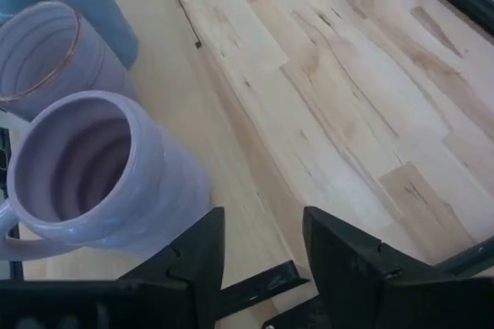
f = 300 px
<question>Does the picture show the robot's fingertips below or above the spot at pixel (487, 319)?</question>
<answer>above</answer>
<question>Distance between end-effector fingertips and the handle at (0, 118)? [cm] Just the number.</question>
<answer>23.9</answer>
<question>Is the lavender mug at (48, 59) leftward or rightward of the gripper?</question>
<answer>left</answer>
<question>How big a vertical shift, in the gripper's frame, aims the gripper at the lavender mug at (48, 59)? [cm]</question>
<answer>up: 5.3</answer>
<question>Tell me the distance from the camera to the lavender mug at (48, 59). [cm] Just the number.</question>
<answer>23.6</answer>
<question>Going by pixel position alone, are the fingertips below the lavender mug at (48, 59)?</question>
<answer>yes</answer>
